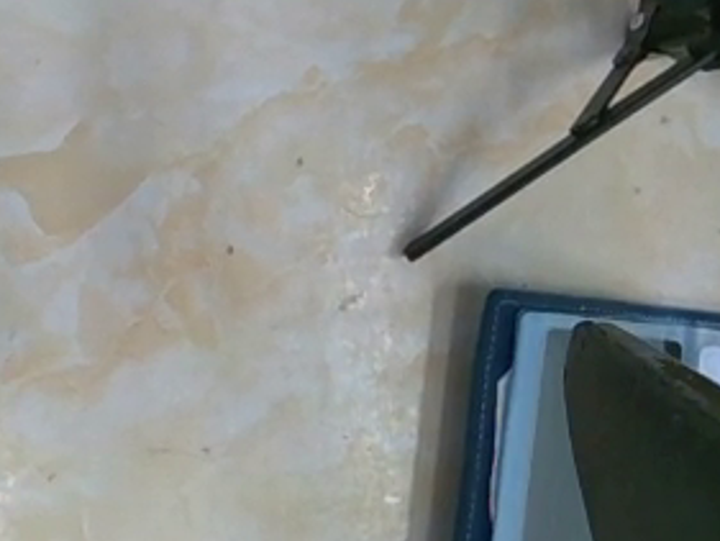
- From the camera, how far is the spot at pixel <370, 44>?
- 33.6 cm
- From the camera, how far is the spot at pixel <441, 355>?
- 35.0 cm
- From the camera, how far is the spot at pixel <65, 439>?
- 30.6 cm
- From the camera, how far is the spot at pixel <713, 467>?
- 10.8 cm
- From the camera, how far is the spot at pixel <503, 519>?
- 34.0 cm
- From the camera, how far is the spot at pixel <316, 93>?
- 33.0 cm
